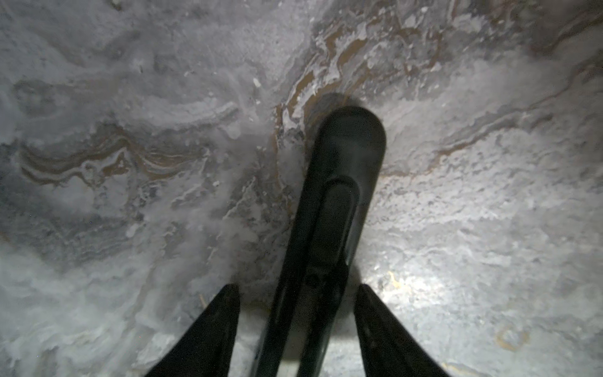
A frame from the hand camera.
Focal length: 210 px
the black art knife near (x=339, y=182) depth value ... 0.081m.
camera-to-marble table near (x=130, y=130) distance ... 0.093m.
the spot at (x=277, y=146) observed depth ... 0.091m.
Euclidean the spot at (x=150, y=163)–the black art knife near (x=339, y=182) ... 0.083m.
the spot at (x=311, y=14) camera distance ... 0.087m.
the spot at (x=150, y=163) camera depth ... 0.094m.
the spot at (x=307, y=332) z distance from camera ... 0.091m.
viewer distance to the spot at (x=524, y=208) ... 0.090m.
